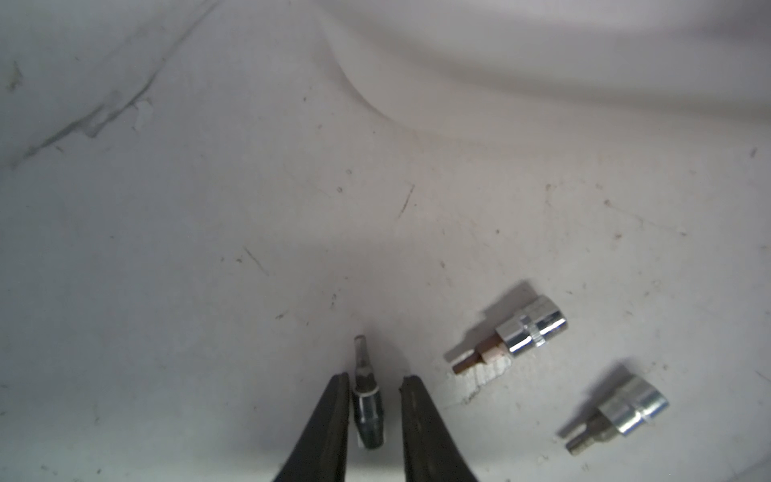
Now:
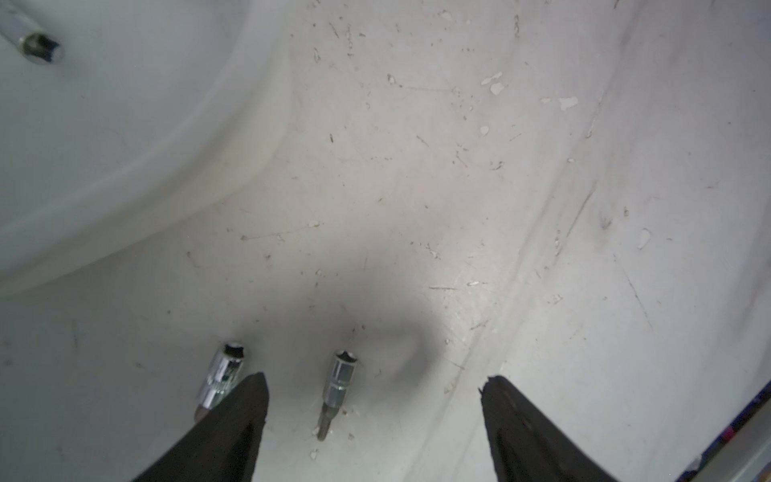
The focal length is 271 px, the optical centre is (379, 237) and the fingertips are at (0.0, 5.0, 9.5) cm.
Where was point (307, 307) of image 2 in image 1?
[624, 310]
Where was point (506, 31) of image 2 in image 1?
out of view
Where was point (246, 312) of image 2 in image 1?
[564, 278]
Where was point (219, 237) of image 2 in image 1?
[584, 188]
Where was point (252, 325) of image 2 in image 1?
[562, 294]
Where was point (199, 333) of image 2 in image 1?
[511, 270]
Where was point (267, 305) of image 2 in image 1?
[587, 283]
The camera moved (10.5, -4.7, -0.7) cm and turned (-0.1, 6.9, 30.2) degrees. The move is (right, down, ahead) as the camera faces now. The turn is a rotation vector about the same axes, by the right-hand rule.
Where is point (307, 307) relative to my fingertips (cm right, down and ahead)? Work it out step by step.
Match in image 1: (624, 310)
Lens distortion: small
With the camera's turn undone = (624, 310) rotated by (0.1, -6.9, -30.2) degrees = (574, 190)
Shift in x = 574 - 307 = 267 px
Pixels from centre = 574 - 379 = 195 px
Depth = (focal length * move right - pixels from centre * move ahead) / shift = (271 * 10.5 - 195 * (-0.7)) / 267 = (2845.5 - (-136.5)) / 267 = 2982 / 267 = 11.2 cm
Right of the camera ≈ -3.0 cm
Down from the camera ≈ 2.7 cm
Offset = (right, down, depth) - fingertips = (-3.0, 2.7, 11.2) - (0.0, 5.0, 9.5) = (-3.0, -2.3, 1.7) cm
Would the fingertips close on that exact spot? no
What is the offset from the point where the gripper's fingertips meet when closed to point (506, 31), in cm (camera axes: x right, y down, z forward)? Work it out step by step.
Match in image 1: out of view, so can't triangulate
Depth ≈ 12.2 cm
Right of the camera ≈ 5.8 cm
Down from the camera ≈ -8.7 cm
Offset = (right, down, depth) - fingertips = (5.8, -8.7, 12.2) - (0.0, 5.0, 9.5) = (5.8, -13.7, 2.7) cm
Would the fingertips close on that exact spot? no
